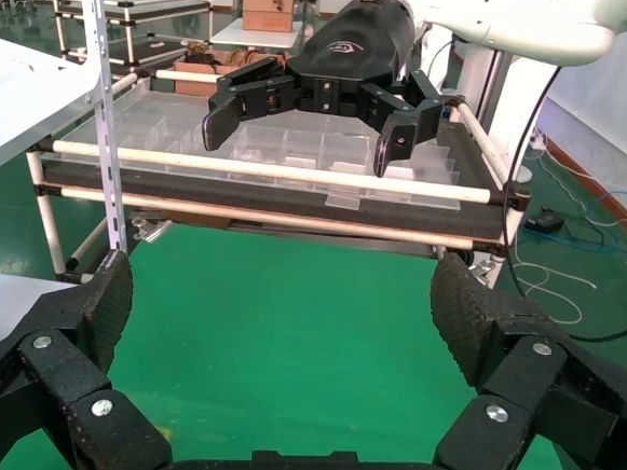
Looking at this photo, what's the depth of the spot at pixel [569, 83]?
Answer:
3.301m
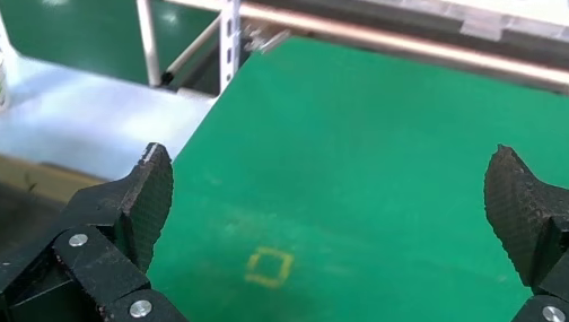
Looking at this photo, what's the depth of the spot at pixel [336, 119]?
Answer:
0.642m
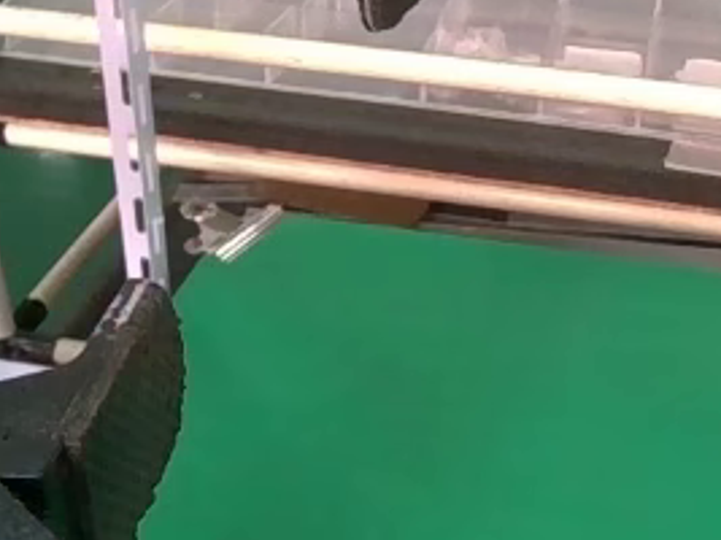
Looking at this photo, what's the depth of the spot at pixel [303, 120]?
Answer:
1.057m
